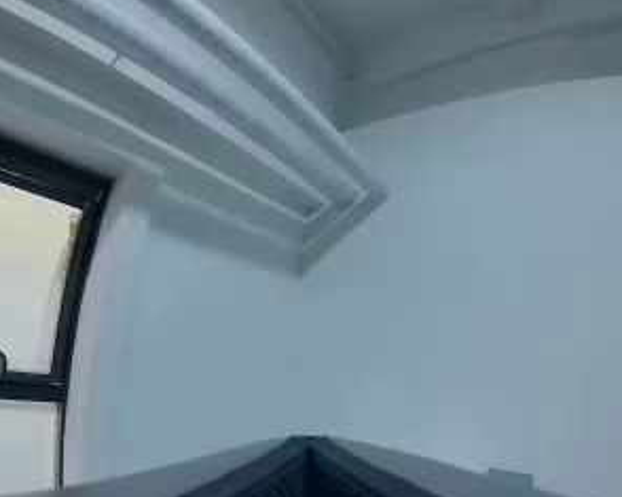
Input: Okay, how far behind pixel (x=288, y=297) does pixel (x=379, y=32) sit?
Output: approximately 34 centimeters
Input: So how far away from us is pixel (x=307, y=1) in this picture?
Output: approximately 193 centimeters
Input: Given pixel (x=75, y=459) and pixel (x=515, y=206), return the one farther from the camera.
Output: pixel (x=515, y=206)
Input: What's the distance between pixel (x=83, y=252) and pixel (x=288, y=297)?
Output: approximately 108 centimeters
Input: Is pixel (x=83, y=252) less than 200 centimeters away from where the picture was taken?
Output: yes
